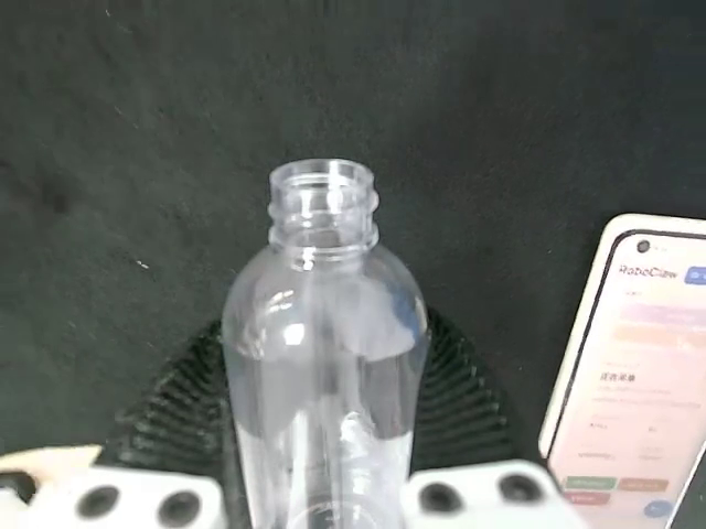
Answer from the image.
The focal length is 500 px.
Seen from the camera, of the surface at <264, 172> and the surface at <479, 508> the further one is the surface at <264, 172>.
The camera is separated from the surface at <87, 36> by 156 millimeters.
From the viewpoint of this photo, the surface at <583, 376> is 195 millimeters away.
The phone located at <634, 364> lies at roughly 193 millimeters from the camera.
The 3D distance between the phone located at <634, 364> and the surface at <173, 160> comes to 186 millimeters.
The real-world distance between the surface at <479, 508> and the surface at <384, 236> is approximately 116 millimeters.
